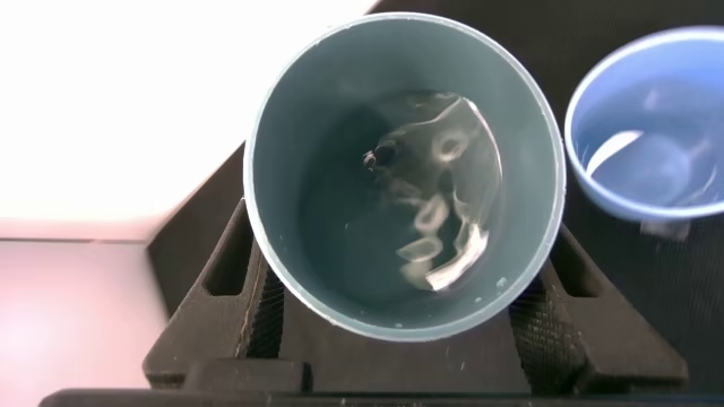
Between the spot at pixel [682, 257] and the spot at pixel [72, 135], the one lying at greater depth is the spot at pixel [72, 135].
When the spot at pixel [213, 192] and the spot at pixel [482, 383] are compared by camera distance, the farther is the spot at pixel [213, 192].
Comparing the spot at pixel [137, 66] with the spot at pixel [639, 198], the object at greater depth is the spot at pixel [137, 66].
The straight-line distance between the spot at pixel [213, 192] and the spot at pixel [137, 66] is 18 centimetres.
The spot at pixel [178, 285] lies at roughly 47 centimetres from the camera.
